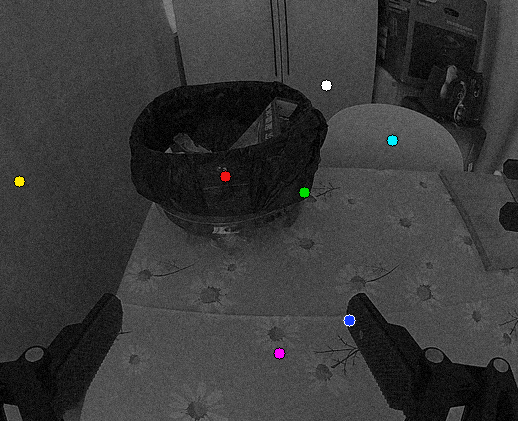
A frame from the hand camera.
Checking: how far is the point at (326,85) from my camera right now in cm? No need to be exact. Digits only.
133
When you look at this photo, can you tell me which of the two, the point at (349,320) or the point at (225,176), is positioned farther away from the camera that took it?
point at (225,176)
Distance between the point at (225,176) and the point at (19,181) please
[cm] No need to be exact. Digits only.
39
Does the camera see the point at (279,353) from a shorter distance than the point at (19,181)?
yep
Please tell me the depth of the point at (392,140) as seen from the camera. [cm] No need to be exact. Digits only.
61
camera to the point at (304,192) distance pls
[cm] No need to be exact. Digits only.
31
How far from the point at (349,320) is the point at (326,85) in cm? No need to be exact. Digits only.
144
